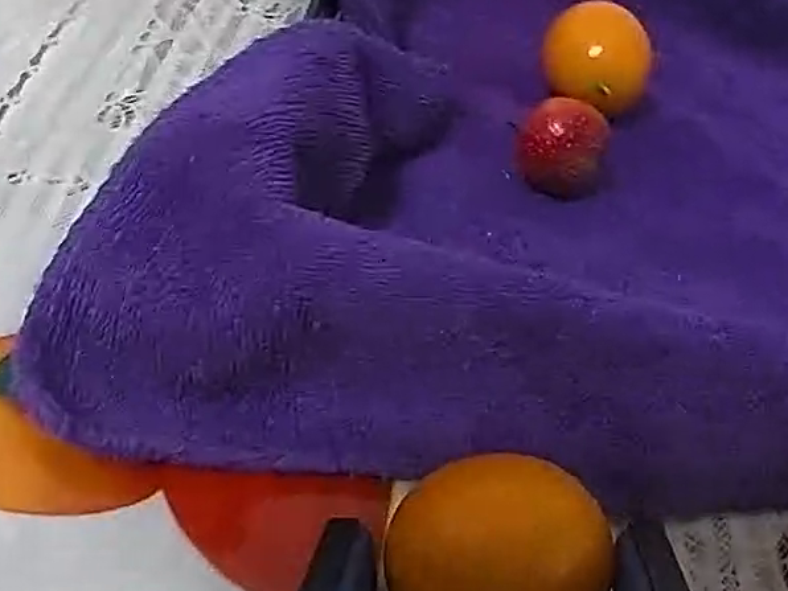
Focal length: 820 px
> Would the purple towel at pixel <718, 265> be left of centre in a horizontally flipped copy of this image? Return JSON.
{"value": "yes"}
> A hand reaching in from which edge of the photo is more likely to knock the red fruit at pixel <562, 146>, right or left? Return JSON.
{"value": "right"}
